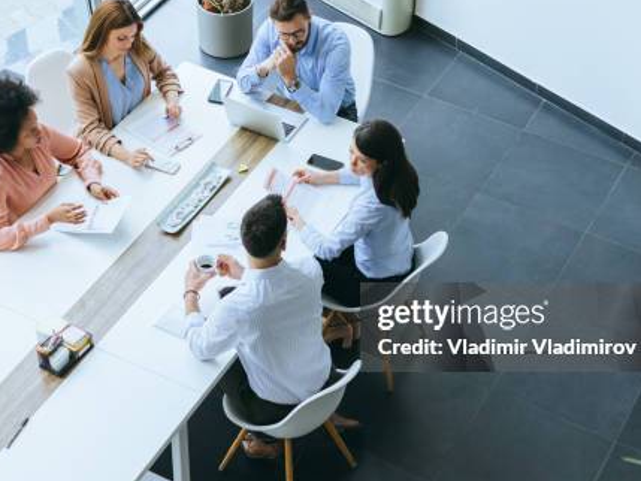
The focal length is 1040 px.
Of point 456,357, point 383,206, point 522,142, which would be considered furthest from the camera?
point 522,142

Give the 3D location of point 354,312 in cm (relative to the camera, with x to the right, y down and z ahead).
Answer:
(15, 32, 464)

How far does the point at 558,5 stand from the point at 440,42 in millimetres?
962

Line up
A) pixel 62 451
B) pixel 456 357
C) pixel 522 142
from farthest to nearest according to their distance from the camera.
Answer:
1. pixel 522 142
2. pixel 456 357
3. pixel 62 451

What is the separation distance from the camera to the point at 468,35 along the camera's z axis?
6435 mm

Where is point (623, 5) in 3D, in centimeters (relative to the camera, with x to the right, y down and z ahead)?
(159, -123, 552)

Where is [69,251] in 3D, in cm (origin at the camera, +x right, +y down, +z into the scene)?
(-98, 4, 403)

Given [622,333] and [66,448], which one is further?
[622,333]

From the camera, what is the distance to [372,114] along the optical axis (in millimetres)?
6031

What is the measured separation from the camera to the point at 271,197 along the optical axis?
11.7 feet

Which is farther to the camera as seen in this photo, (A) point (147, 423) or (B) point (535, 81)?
(B) point (535, 81)

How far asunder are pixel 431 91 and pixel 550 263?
4.86 ft

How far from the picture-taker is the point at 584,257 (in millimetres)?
5295

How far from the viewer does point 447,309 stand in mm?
5046

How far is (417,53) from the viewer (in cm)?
651

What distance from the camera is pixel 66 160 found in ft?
14.5

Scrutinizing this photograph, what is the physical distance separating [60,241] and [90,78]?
0.85 metres

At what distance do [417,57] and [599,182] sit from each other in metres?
1.44

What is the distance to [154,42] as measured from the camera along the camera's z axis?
6.53 metres

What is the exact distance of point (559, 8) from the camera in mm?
5822

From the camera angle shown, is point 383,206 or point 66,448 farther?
point 383,206

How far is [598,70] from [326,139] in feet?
6.70

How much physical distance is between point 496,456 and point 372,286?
891 millimetres
